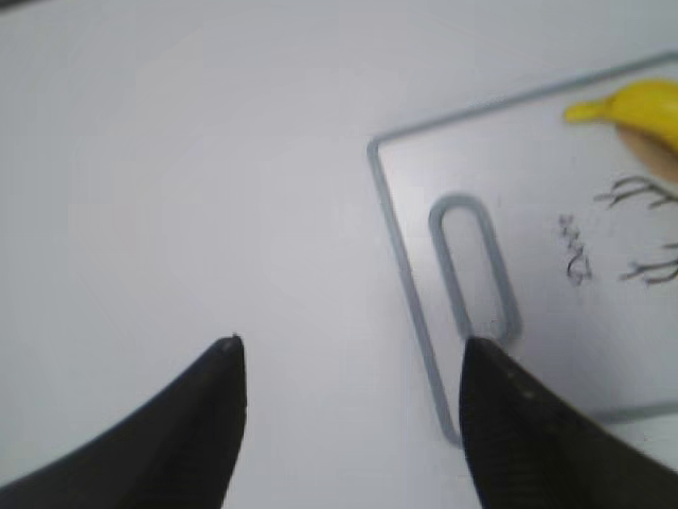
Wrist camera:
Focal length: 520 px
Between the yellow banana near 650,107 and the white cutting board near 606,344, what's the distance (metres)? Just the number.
0.147
